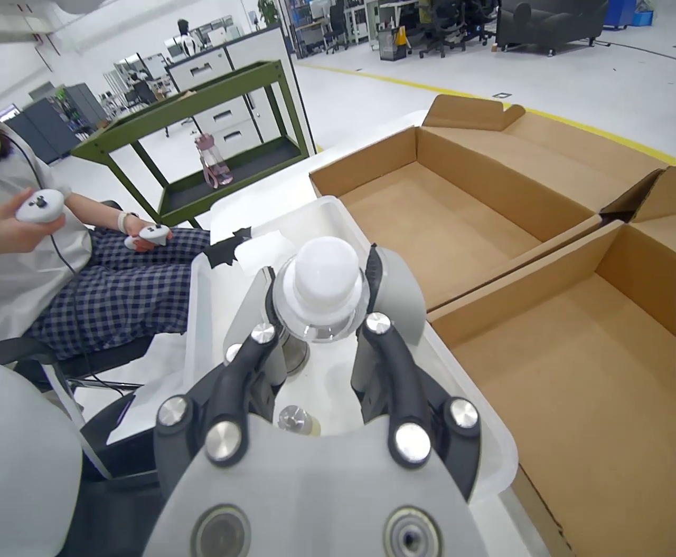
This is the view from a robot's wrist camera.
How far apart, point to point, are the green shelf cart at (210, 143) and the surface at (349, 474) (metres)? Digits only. 1.271
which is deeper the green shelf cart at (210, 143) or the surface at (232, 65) surface at (232, 65)
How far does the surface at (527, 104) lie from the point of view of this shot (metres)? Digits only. 1.770
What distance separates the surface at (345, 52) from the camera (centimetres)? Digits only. 500.8
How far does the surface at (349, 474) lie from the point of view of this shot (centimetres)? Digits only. 5.2
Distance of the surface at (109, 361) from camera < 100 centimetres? yes
